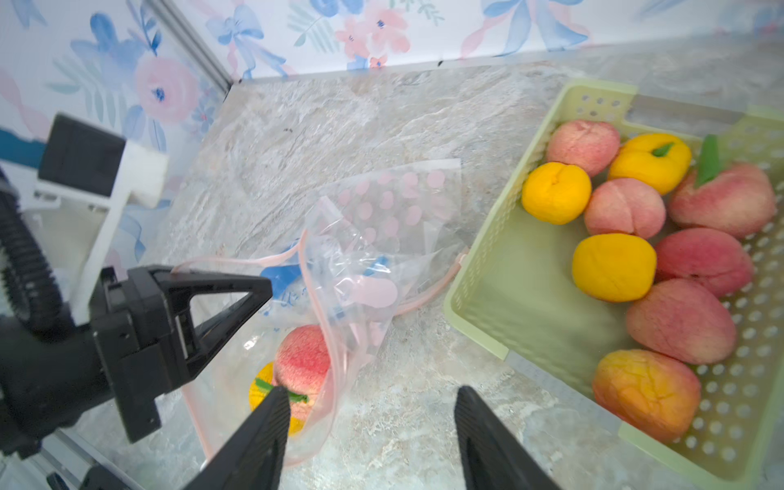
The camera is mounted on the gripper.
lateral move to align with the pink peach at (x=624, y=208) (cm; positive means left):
-24.9
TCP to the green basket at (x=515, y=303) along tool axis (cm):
19.9
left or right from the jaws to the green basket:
right
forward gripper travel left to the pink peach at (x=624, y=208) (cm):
20.1
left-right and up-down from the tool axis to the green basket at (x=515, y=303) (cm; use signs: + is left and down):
(-16.4, 11.3)
